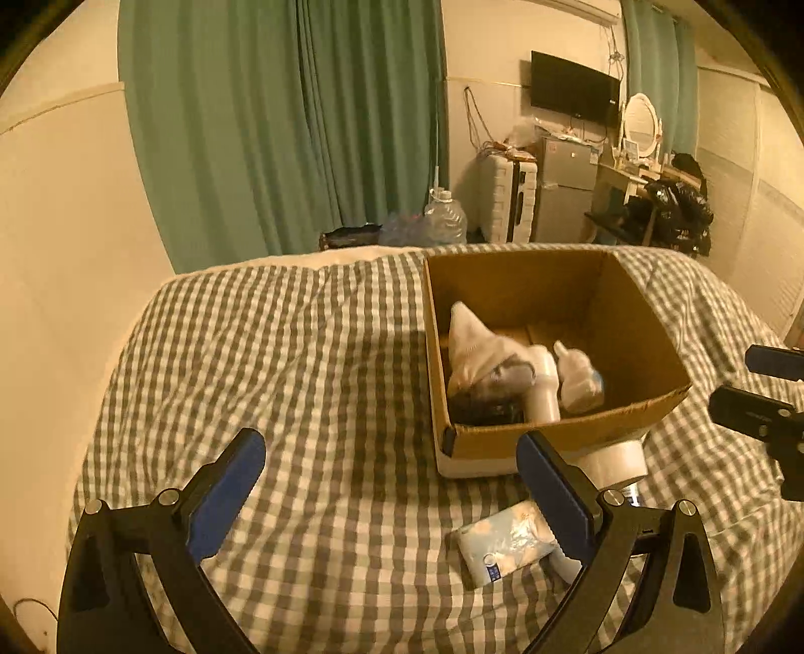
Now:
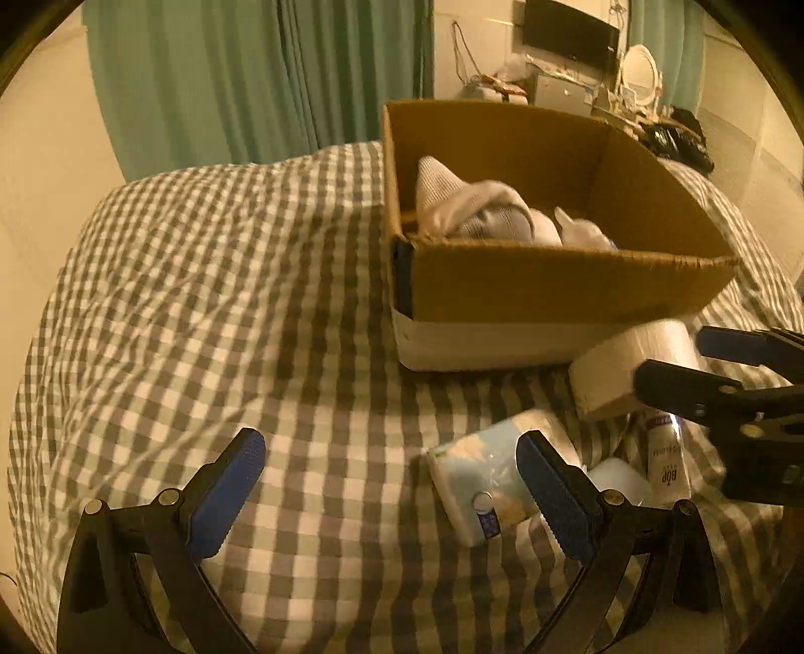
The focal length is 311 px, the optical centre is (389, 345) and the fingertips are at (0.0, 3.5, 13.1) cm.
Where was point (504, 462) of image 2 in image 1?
[504, 535]
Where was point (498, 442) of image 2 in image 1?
[501, 523]
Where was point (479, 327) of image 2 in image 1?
[491, 460]
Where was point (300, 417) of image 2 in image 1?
[373, 510]
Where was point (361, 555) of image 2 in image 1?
[416, 593]
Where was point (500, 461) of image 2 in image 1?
[502, 535]
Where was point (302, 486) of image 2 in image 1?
[379, 553]
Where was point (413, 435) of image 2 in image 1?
[446, 519]
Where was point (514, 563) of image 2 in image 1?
[510, 597]
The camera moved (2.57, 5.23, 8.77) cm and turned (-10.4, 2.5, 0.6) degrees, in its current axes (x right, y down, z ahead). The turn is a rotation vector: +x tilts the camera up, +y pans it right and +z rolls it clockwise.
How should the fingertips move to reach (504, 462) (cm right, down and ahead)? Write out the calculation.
In image 1: (504, 535)
Lens distortion: too large to triangulate
Depth by eye: about 13.6 cm
Right of the camera: about 5.6 cm
Down from the camera: about 5.7 cm
Offset = (right, down, depth) - fingertips = (5.6, 5.7, 13.6) - (0.0, 3.5, 13.1) = (5.6, 2.2, 0.5) cm
Would closing now pinch that exact spot? no
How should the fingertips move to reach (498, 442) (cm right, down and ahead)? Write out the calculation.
In image 1: (501, 523)
Lens distortion: too large to triangulate
Depth by eye: about 14.4 cm
Right of the camera: about 5.5 cm
Down from the camera: about 4.9 cm
Offset = (right, down, depth) - fingertips = (5.5, 4.9, 14.4) - (0.0, 3.5, 13.1) = (5.5, 1.4, 1.3) cm
Would closing now pinch that exact spot? no
